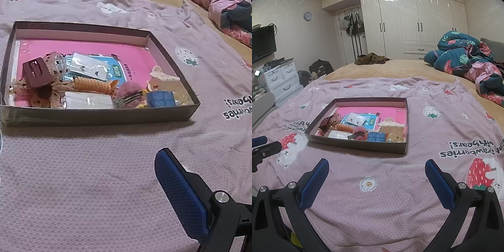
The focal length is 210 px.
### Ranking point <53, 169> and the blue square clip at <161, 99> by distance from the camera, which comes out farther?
The blue square clip at <161, 99>.

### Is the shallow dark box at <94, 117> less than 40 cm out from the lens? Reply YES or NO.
YES.

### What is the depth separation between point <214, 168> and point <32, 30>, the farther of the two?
Approximately 4.9 cm.

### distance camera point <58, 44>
Approximately 38.2 cm.

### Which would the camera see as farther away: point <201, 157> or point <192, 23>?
Point <192, 23>.

